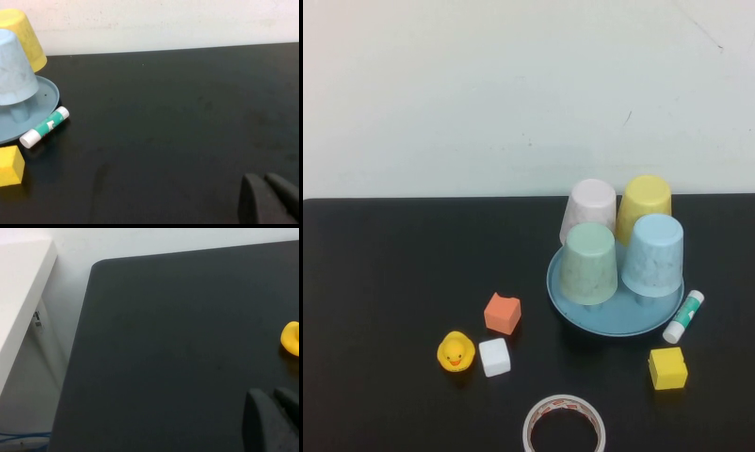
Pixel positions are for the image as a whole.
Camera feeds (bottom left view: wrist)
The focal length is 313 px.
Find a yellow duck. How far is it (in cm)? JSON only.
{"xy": [298, 338], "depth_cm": 38.2}
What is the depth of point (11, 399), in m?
0.957
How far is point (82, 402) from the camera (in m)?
0.383
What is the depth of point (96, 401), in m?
0.381
